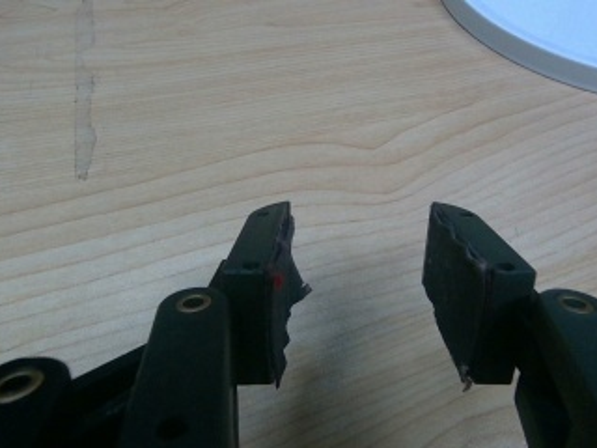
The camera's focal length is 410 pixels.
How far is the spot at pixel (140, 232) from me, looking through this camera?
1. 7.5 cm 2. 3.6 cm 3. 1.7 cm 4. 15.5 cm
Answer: 4
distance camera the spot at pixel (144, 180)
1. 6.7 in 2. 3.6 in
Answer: 1
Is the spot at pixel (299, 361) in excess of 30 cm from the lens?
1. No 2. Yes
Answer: 1
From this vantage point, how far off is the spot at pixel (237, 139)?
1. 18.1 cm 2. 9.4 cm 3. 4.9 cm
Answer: 1
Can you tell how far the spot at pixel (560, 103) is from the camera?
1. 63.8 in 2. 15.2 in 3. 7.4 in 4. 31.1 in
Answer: 3
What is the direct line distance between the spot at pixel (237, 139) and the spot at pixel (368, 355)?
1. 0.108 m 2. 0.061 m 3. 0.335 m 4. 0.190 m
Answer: 1
